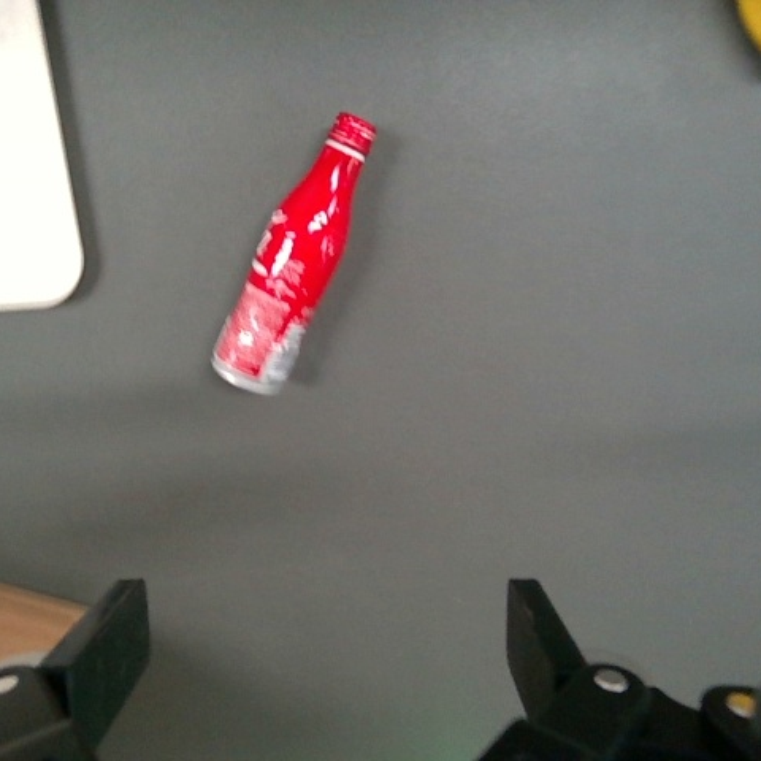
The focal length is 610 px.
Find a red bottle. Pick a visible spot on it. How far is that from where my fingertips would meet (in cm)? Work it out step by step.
Where the fingertips would meet: pixel (320, 591), depth ≈ 15.5 cm
Red bottle: pixel (300, 246), depth ≈ 37.6 cm
Ahead = object depth − fingertip depth = 37.6 − 15.5 = 22.1 cm
Right of the fingertips ≈ -2.6 cm
Down from the fingertips ≈ -13.6 cm
Distance = √(ahead² + right² + down²) = √(22.1² + (-2.6)² + (-13.6)²) = 26.1 cm
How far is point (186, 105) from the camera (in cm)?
40.5
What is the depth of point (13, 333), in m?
0.44
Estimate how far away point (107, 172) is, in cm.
41.7
